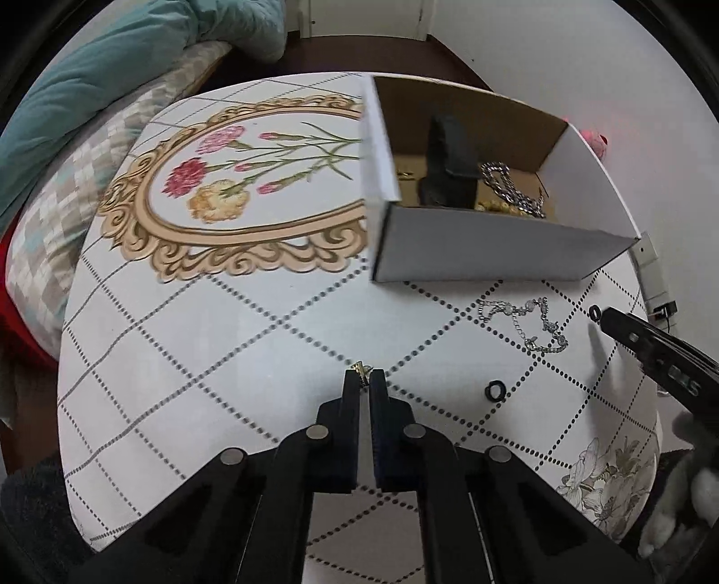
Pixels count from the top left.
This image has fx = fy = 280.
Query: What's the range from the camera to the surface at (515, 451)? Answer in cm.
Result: 13.0 centimetres
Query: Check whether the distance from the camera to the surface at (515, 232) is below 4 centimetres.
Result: No
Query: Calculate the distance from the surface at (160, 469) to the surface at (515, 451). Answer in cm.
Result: 21.6 centimetres
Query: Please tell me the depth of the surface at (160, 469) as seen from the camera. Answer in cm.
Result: 11.1 centimetres
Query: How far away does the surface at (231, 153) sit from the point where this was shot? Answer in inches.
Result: 7.5 inches
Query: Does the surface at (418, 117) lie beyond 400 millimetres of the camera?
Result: No
